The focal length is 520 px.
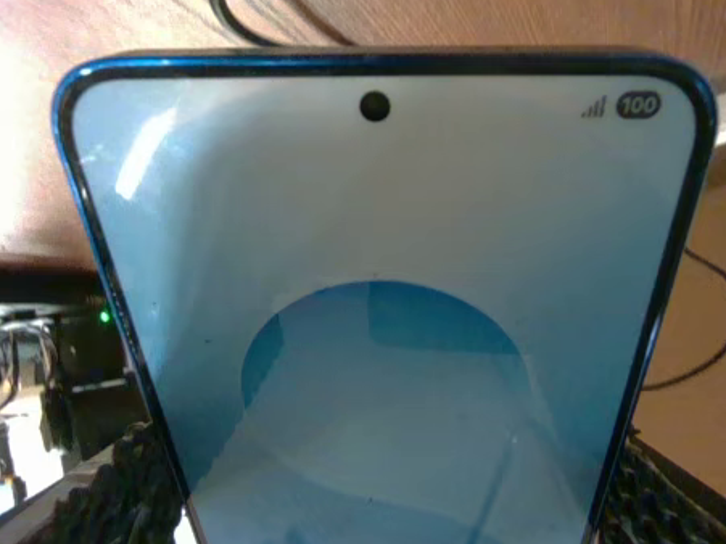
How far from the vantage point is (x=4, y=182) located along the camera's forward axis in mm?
293

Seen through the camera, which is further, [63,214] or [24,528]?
[63,214]

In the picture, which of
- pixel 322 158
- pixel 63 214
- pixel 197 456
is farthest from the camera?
pixel 63 214

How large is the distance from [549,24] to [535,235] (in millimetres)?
229

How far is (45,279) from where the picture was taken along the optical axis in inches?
17.92

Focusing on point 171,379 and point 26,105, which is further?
point 26,105

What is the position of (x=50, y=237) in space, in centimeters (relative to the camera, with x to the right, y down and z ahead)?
(-21.9, -2.4, 38.3)

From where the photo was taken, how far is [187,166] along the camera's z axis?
0.063 m

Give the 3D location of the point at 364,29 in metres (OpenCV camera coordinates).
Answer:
(0.001, -0.105, 0.226)

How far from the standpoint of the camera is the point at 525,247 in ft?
0.210

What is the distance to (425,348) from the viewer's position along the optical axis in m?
0.073

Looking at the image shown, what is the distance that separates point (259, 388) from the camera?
0.080m

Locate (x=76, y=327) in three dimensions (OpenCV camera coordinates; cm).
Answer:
(-25.8, 5.0, 49.0)

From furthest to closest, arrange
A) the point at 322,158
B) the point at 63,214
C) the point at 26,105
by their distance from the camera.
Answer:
the point at 63,214, the point at 26,105, the point at 322,158

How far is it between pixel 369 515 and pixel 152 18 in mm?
190

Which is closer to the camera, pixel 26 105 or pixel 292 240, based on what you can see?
pixel 292 240

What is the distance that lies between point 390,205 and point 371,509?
0.186 feet

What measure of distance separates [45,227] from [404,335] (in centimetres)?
36.7

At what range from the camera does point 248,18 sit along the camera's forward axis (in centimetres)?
20.6

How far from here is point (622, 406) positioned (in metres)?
0.075

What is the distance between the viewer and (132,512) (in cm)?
7.9

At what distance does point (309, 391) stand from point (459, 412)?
0.023 m

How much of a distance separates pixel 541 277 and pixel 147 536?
7.3 centimetres
